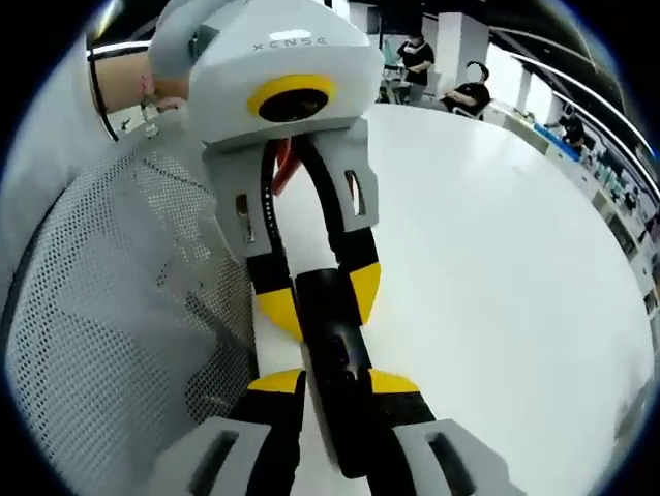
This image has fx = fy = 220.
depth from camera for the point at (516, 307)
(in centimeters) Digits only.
14.8
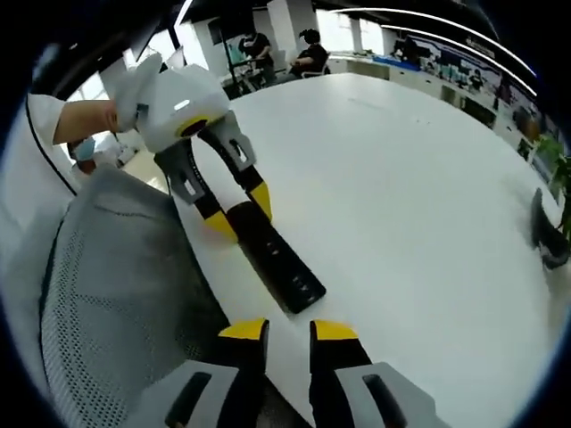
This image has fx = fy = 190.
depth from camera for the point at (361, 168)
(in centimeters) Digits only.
26.0
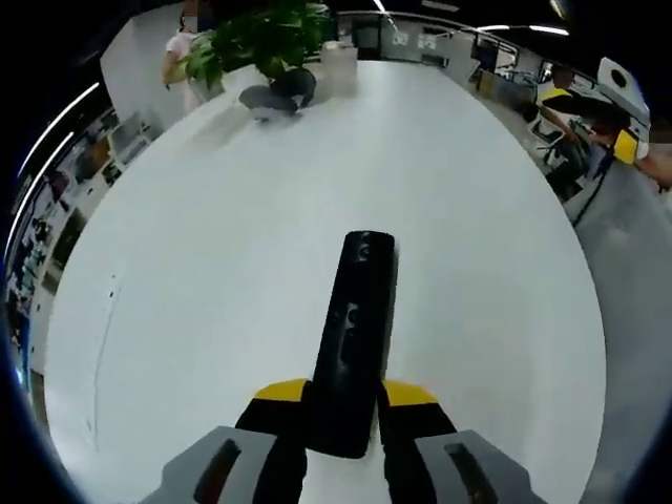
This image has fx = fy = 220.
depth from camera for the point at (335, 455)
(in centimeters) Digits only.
8.7
